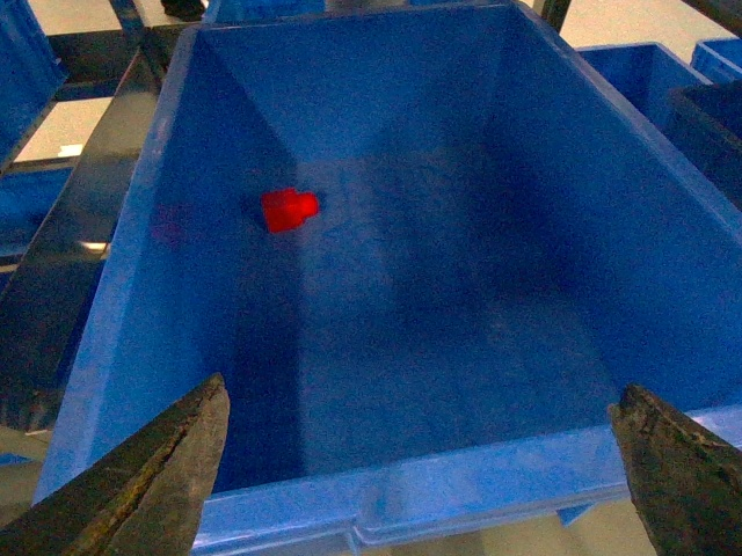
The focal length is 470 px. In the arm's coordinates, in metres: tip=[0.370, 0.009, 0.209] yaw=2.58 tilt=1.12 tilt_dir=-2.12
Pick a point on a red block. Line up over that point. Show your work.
Red block: pixel (289, 209)
Spot straight below the gripper: (410, 473)
Gap right in the image ≈ -0.117 m
Gap up in the image ≈ 0.310 m
Image right, in the arm's axes = (cos(yaw), sin(yaw)) = (cos(2.58), sin(2.58)) = (-0.846, 0.533)
Image up, in the arm's axes = (-sin(yaw), cos(yaw)) = (-0.533, -0.846)
Move = gap right × image right + gap up × image up = -0.117 × (-0.846, 0.533) + 0.310 × (-0.533, -0.846) = (-0.066, -0.325) m
New position = tip + move = (0.370, 0.009) + (-0.066, -0.325) = (0.304, -0.316) m
Length of the move = √((-0.066)² + (-0.325)²) = 0.332 m
Lined up before the move (within 0.02 m)? 0.332 ≥ 0.02, so no
